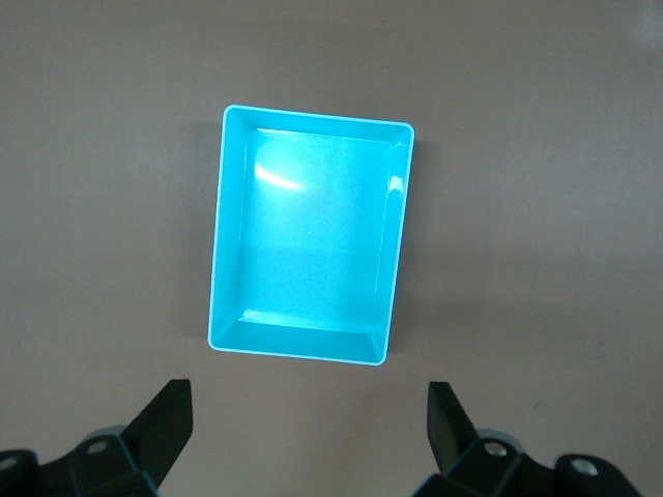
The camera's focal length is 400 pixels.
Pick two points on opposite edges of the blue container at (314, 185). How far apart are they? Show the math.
Actual size ≈ 24.5 cm
Edges: (215, 226), (398, 245)
Apparent size = sqrt((398 - 215)^2 + (245 - 226)^2) = 184 px
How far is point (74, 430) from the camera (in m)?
0.65
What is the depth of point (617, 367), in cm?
65.5
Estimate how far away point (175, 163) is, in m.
0.60
